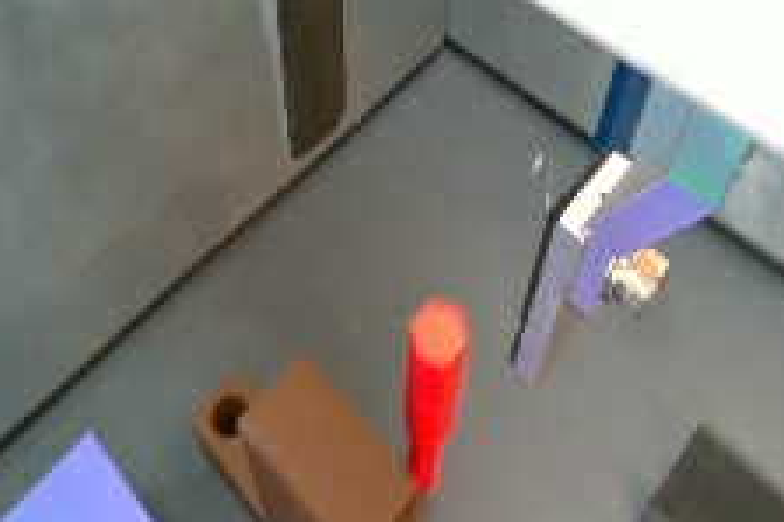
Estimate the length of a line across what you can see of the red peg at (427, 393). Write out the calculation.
Actual size ≈ 2.2 cm
Edges: (406, 392), (458, 396)
Size in the image = √((458 − 406)² + (396 − 392)²) = 52 px
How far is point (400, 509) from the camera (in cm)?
18.2
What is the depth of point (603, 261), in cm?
10.9
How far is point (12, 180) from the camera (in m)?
0.291
